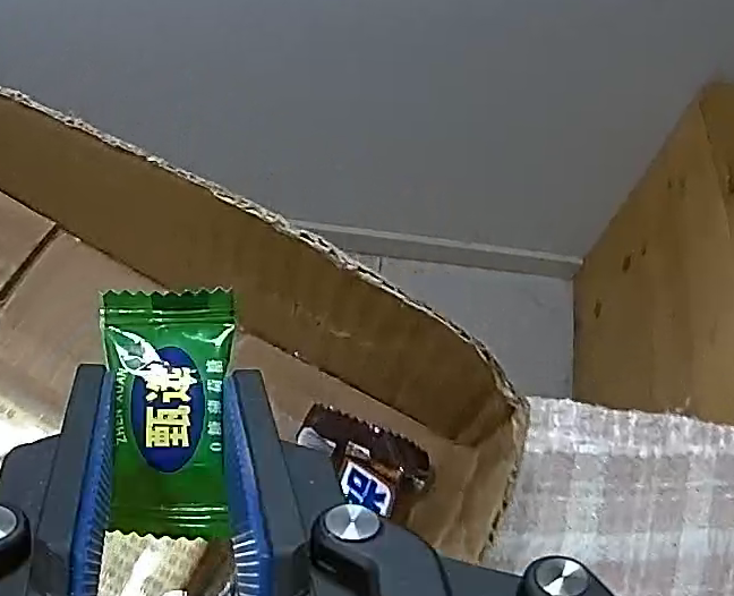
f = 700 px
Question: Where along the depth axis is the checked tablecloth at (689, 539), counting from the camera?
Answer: About 0.221 m

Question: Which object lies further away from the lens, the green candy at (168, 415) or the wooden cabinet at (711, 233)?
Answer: The wooden cabinet

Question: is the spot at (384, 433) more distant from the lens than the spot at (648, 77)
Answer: No

